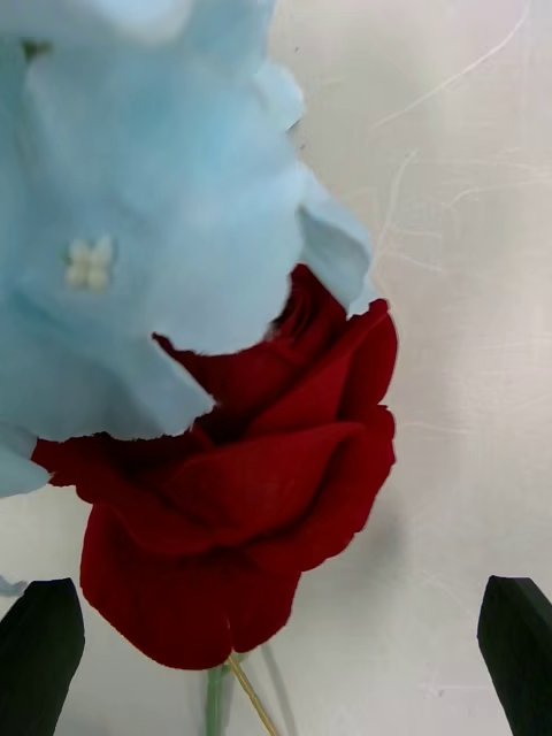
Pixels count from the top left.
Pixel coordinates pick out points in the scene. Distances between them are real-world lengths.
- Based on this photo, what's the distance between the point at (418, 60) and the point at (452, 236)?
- ~0.05 meters
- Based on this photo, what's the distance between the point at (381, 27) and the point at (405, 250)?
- ~0.06 meters
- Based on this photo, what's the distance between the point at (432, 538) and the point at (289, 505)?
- ~0.08 meters
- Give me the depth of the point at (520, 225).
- I'd say 0.12 meters.
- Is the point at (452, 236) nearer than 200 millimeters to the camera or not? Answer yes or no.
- yes
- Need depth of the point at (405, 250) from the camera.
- The point at (405, 250) sits about 0.13 meters away.
